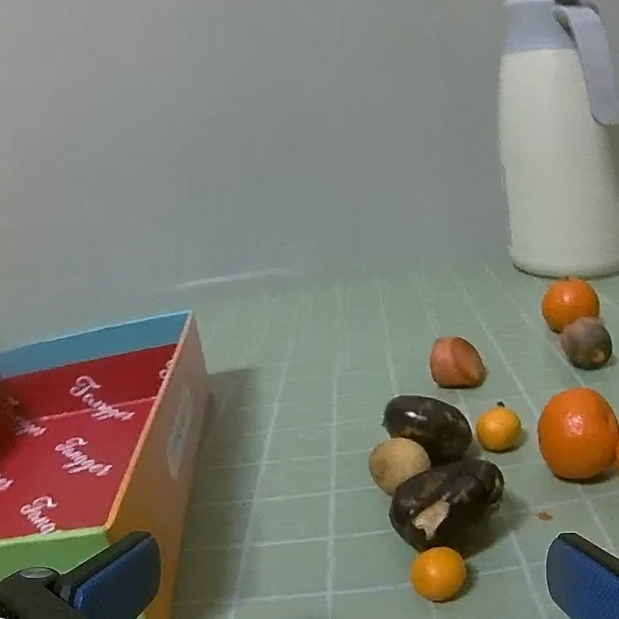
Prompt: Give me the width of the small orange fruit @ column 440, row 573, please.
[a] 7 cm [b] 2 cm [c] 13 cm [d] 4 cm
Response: [b]

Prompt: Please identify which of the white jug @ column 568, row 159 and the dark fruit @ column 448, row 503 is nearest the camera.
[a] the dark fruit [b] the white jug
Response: [a]

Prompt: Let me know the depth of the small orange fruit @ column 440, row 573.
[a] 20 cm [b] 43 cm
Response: [a]

